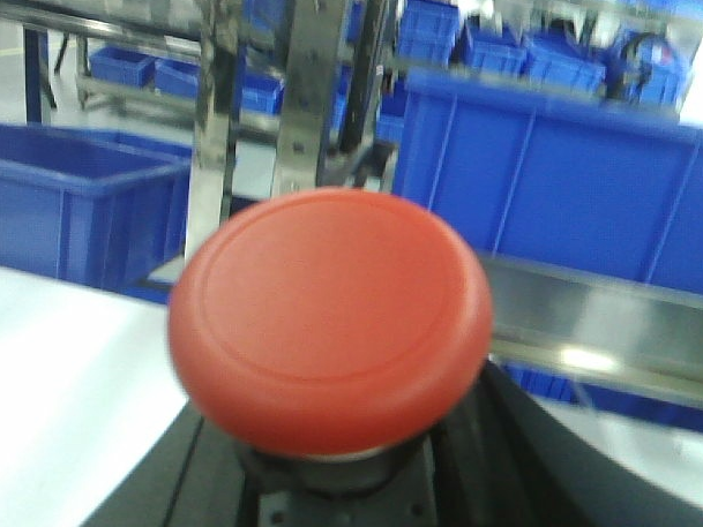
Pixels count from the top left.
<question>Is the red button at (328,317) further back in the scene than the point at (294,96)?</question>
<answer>no</answer>
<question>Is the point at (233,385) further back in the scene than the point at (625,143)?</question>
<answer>no</answer>
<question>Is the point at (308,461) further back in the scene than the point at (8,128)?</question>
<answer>no</answer>
